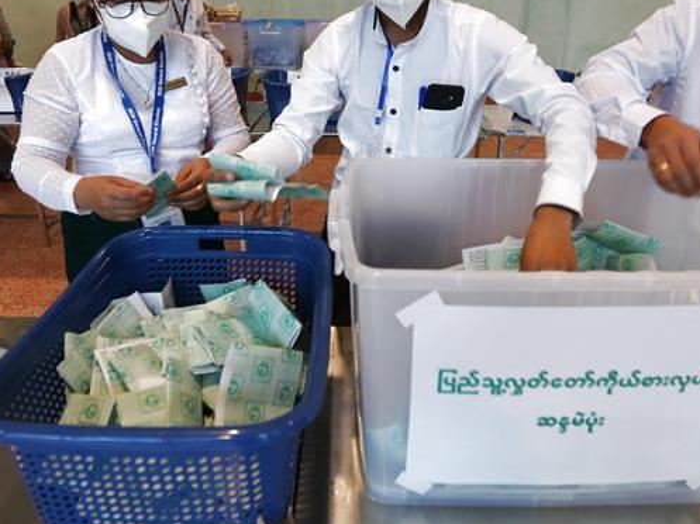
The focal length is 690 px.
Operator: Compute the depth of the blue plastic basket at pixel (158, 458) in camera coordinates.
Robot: 68.0 cm
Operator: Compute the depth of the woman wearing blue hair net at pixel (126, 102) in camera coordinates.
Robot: 144.7 cm
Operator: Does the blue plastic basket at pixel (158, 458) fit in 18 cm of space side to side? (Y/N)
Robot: N
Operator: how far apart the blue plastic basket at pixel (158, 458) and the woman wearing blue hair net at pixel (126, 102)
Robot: 92.5 cm
